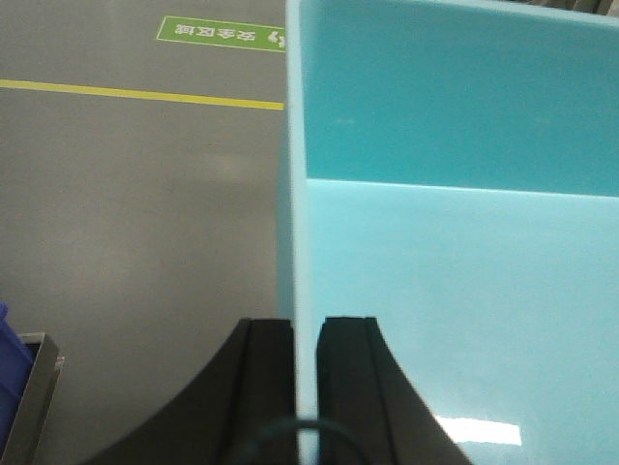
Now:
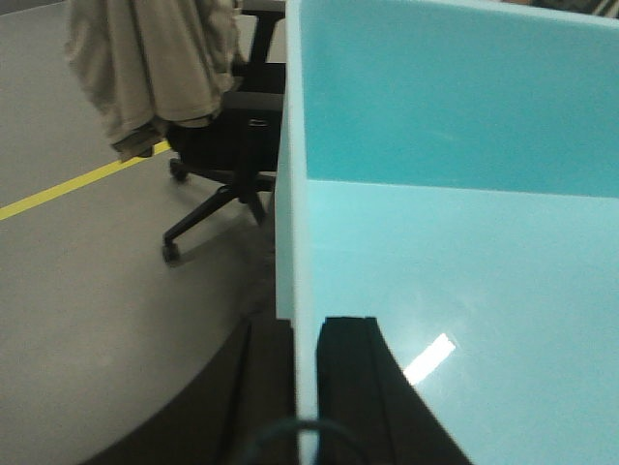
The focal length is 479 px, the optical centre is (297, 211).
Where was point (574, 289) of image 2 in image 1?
[580, 281]
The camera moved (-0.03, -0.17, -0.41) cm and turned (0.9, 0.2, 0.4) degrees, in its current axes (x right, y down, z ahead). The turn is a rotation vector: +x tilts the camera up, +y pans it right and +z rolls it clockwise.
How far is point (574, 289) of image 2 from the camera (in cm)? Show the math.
In image 1: (580, 281)
Lens distortion: small
With the camera's turn undone = (580, 281) rotated by (-0.9, -0.2, -0.4) degrees = (579, 287)
Parallax in x = 579 - 574 = 5 px, too small to triangulate
Depth ≈ 23.5 cm
